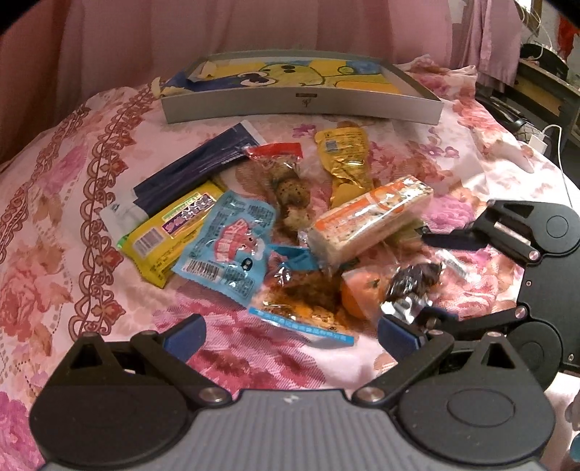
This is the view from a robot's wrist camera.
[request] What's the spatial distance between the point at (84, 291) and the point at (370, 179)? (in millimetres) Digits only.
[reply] 295
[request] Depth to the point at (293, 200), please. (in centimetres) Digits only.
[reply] 23.5
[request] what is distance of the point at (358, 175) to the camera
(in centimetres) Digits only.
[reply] 26.2
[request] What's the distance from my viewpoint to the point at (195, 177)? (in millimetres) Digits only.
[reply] 225
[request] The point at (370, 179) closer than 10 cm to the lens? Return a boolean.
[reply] false
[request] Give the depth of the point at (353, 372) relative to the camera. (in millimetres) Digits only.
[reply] 151
